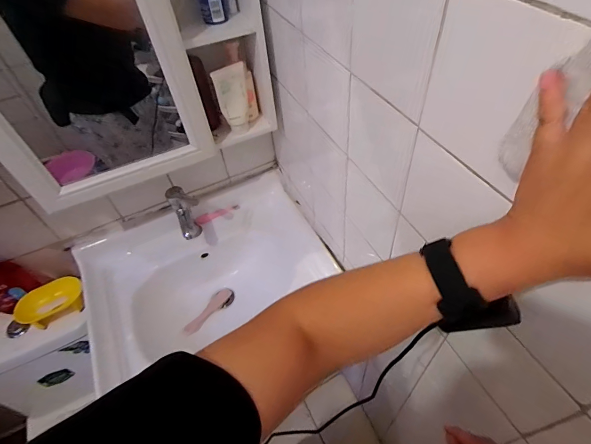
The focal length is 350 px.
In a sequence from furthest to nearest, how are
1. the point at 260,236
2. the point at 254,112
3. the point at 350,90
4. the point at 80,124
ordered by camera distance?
the point at 80,124, the point at 260,236, the point at 254,112, the point at 350,90

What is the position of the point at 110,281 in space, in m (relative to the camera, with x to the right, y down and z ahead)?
(-0.516, 0.167, 1.010)

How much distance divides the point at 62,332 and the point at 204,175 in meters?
0.574

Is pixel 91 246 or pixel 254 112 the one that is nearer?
pixel 254 112

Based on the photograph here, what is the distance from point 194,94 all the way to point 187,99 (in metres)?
0.017

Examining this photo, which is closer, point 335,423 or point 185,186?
point 185,186

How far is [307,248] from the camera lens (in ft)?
3.724

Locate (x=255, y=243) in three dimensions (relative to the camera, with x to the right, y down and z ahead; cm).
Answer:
(-12.6, 6.9, 112.1)

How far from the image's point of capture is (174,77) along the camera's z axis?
0.676 m

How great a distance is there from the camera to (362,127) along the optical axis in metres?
0.538

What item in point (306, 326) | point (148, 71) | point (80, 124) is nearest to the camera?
point (306, 326)

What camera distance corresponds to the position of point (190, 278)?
1.076 m

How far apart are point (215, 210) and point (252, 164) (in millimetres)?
184

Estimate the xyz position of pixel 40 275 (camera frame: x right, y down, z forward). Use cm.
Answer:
(-72.1, 15.1, 103.4)

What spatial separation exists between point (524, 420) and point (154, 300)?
3.057 ft

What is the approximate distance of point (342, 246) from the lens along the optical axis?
2.689 ft

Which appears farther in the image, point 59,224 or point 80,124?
point 80,124

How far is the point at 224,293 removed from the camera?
111.5cm

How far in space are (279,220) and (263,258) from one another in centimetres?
13.0

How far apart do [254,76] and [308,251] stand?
0.554 m

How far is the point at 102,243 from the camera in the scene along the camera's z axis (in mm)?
1038

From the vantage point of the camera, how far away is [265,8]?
678mm

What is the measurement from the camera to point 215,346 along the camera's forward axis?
0.303 m
